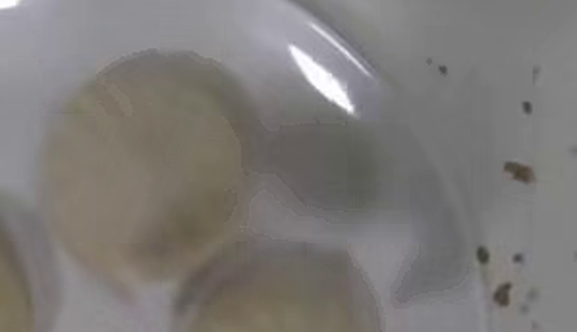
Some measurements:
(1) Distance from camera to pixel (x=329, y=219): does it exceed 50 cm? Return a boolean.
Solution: False
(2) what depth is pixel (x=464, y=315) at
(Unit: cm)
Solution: It's 27.1 cm away.
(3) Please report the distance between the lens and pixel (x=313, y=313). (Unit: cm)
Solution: Maybe 26.3 cm.
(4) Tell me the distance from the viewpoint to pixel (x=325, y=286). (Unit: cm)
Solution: 26.5 cm or so.
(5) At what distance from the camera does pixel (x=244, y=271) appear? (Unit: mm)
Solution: That's 259 mm.
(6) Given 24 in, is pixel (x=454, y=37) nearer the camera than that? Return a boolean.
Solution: True
